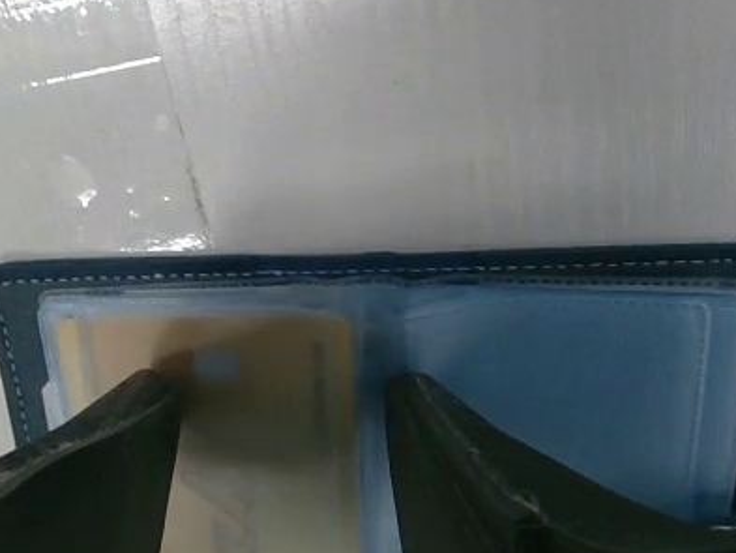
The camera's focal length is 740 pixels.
Taking 10 centimeters as the threshold, is the gold credit card at pixel (263, 492) beyond it from the camera?

Yes.

Estimate the camera's range to the card holder at pixel (581, 387). In cm, please.

14.5

Point (534, 295) closer than point (542, 508)?

No.

How far are point (386, 244) and point (534, 295) from each other (cm)?

2.9

Range to point (81, 66) (cm)?

13.4

Now determine: point (111, 415) or point (386, 244), which is farther from the camera?

point (386, 244)

How far off is point (244, 128) from whoever took this picture (cm)?

13.8

How long would a straight line from the gold credit card at pixel (263, 492) to the card holder at pixel (581, 387) be (cm)?

6.8

